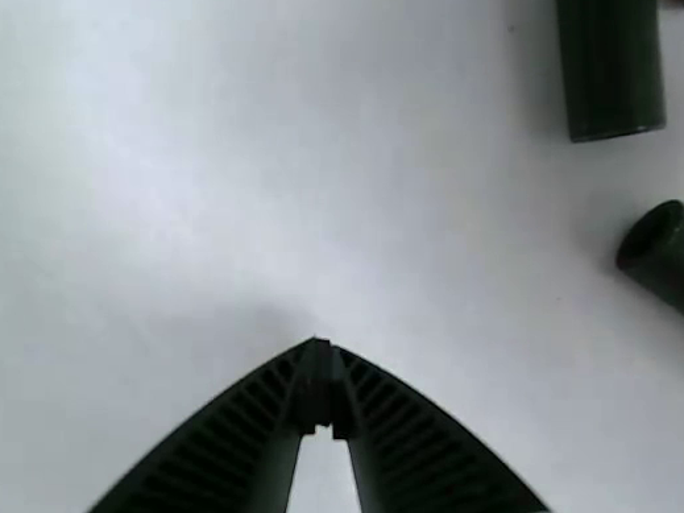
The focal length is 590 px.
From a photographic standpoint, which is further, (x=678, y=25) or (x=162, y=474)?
(x=678, y=25)

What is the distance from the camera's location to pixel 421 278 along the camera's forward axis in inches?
5.32

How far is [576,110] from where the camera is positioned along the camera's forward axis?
4.69 inches

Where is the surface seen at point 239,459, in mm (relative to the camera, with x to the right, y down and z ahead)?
(-16, 32, 94)

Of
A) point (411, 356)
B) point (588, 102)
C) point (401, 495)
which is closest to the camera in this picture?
point (401, 495)

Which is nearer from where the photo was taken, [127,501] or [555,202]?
[127,501]

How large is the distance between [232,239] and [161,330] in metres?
0.03

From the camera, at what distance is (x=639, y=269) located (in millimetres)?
120

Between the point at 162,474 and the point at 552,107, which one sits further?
the point at 552,107

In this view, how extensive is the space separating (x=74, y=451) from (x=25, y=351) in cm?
2.7

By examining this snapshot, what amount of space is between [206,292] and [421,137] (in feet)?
0.20

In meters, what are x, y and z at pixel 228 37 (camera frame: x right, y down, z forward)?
(-0.025, -0.048, 0.134)

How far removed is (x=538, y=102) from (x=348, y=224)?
0.05 meters

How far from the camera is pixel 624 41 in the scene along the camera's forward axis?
11.1cm

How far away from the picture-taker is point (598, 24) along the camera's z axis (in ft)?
0.37

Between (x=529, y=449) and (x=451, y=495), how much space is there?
0.191 feet

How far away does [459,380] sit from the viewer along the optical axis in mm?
136

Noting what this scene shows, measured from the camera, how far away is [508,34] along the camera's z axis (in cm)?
12.8

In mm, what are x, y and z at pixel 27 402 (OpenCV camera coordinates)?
(-77, 36, 147)

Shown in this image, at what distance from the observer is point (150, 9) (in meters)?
0.14

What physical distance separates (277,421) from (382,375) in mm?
23

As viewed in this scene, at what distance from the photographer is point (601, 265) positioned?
13.1cm

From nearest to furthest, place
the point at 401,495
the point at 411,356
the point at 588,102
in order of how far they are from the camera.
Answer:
the point at 401,495 → the point at 588,102 → the point at 411,356
